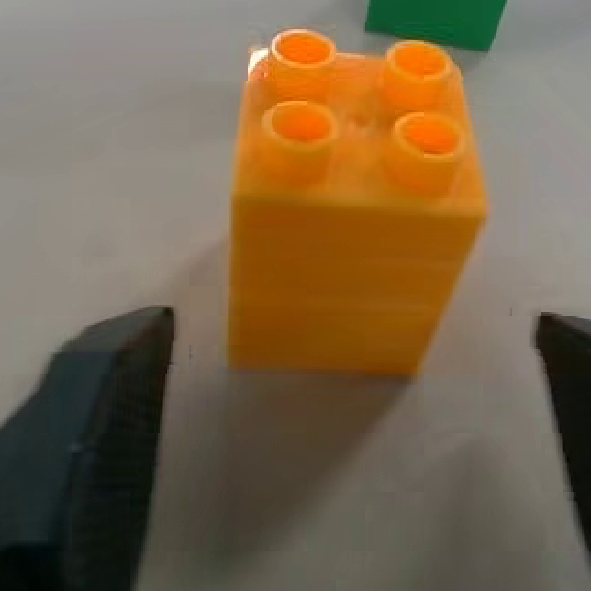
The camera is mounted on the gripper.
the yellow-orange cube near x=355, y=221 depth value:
8.8 centimetres
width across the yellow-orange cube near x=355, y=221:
3.0 centimetres
